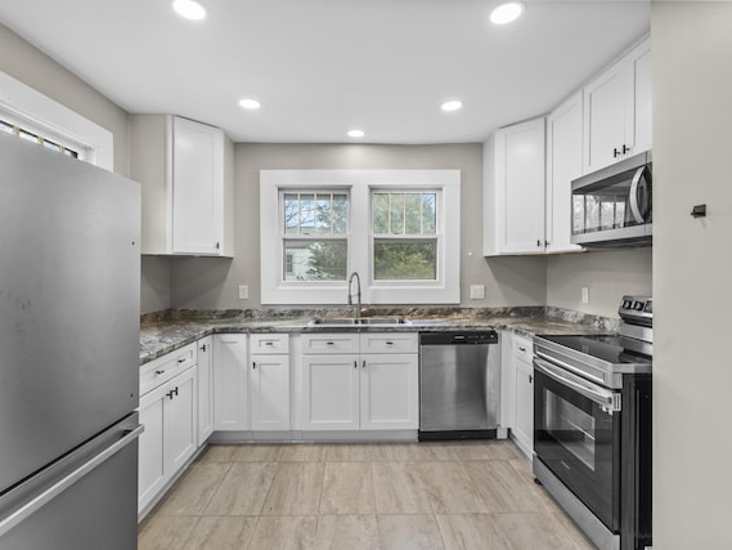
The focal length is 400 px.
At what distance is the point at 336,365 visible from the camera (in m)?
3.06

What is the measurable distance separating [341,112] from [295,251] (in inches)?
53.0

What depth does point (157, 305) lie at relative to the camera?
3.33m

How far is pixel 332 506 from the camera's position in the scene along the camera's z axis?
2.24 m

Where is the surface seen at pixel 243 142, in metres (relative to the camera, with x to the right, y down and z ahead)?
(-1.08, -1.17, 3.56)

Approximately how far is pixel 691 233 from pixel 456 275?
2300 mm

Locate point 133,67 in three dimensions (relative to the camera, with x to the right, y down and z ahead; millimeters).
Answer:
(-1324, -1178, 2290)

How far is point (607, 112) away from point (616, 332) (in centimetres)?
134

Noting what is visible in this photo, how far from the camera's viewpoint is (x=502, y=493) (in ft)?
7.74

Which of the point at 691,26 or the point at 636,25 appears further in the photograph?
the point at 636,25

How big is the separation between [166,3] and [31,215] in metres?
1.29

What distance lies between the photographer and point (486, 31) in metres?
1.95

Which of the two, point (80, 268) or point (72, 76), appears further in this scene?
point (72, 76)

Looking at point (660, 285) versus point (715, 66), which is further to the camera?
point (660, 285)

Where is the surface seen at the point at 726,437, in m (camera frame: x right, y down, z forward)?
(1.08, 0.49, 1.22)

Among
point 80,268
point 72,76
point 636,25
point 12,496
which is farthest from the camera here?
point 72,76

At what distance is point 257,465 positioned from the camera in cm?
273

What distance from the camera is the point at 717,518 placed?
4.10 feet

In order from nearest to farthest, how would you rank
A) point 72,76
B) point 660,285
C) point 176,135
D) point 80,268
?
point 80,268 → point 660,285 → point 72,76 → point 176,135

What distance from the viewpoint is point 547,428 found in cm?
232

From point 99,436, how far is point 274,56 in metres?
1.93

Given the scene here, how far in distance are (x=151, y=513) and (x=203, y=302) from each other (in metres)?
1.76

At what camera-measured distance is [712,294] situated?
4.18 feet
